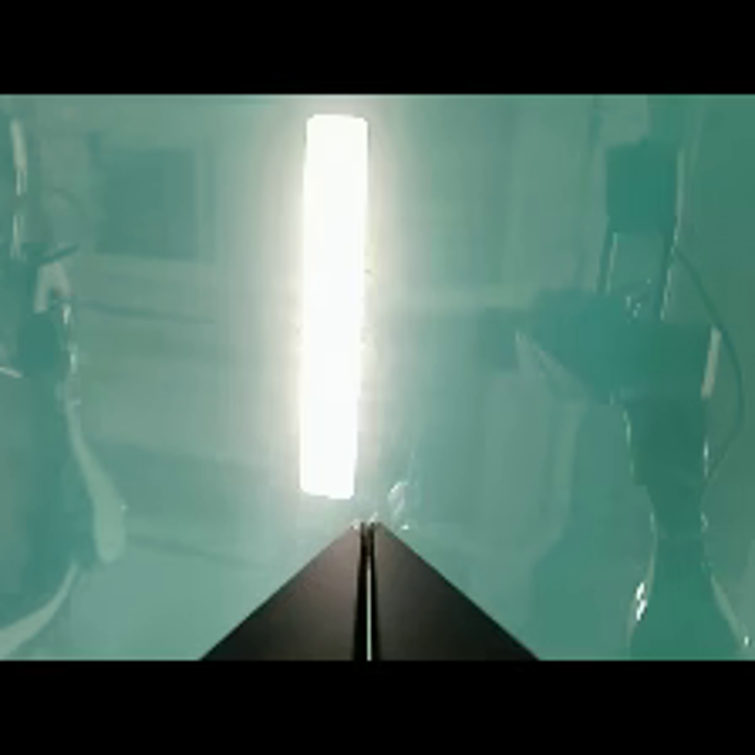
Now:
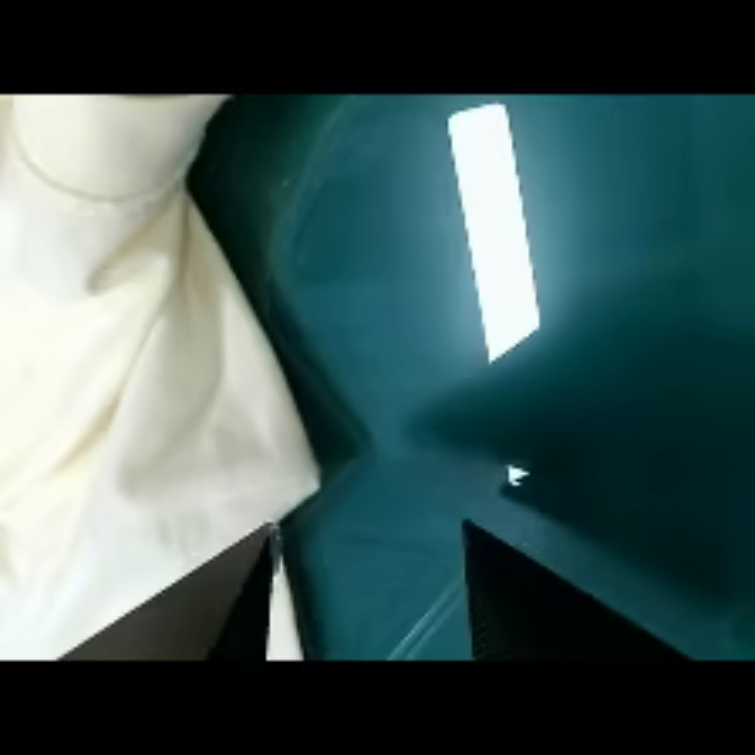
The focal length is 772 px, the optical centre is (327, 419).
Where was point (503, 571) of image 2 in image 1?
on the gripper
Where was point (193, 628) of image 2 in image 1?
on the gripper
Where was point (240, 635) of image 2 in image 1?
on the gripper
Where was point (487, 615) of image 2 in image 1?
on the gripper
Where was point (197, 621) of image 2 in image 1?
on the gripper
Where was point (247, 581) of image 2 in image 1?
on the gripper
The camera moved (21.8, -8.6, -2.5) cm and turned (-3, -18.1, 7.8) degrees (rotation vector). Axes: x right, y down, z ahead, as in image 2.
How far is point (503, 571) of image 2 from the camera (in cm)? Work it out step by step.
In image 1: it moves with the camera, so can't triangulate
Estimated depth ~ 16.2 cm
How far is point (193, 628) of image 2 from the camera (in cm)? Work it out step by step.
In image 1: it moves with the camera, so can't triangulate
Estimated depth ~ 13.8 cm
